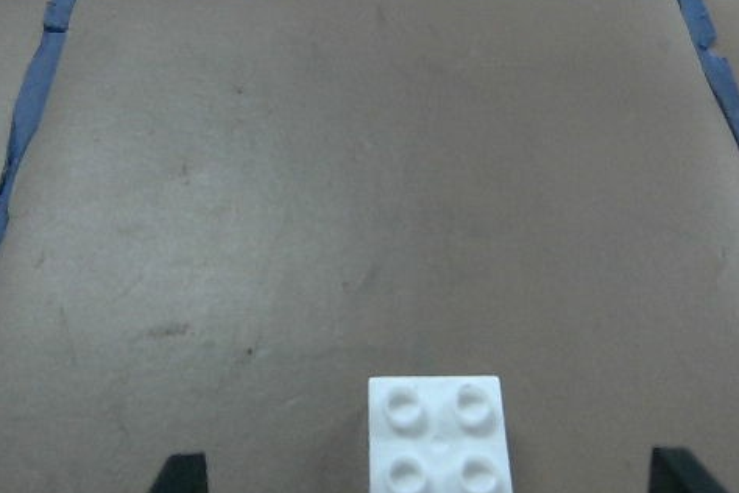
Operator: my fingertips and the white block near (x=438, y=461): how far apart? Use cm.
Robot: 0.4 centimeters
